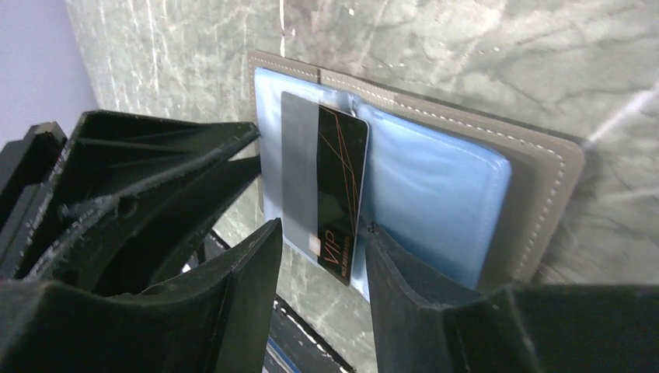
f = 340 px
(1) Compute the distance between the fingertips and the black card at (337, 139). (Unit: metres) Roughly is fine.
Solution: approximately 0.04 m
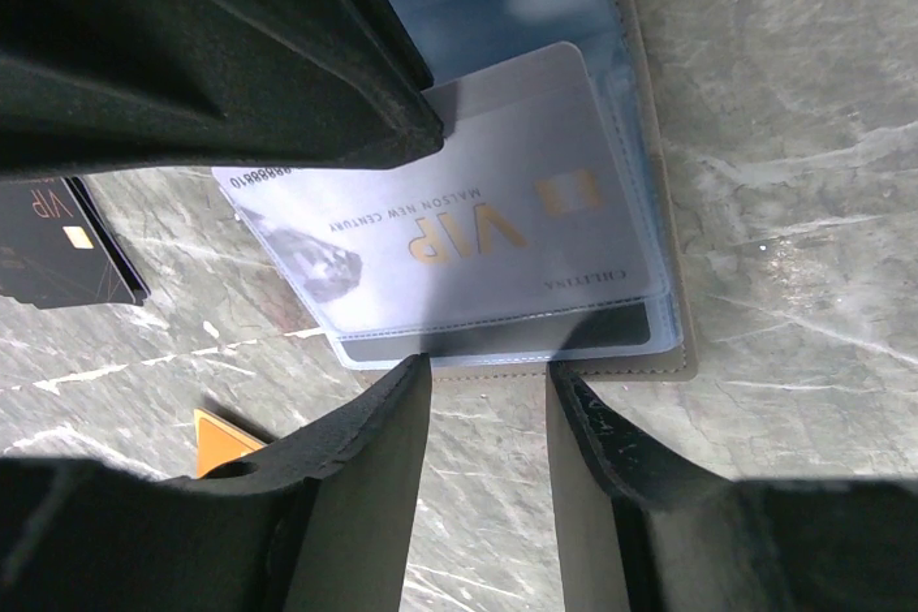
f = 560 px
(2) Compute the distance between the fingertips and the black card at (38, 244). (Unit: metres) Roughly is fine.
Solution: approximately 0.19 m
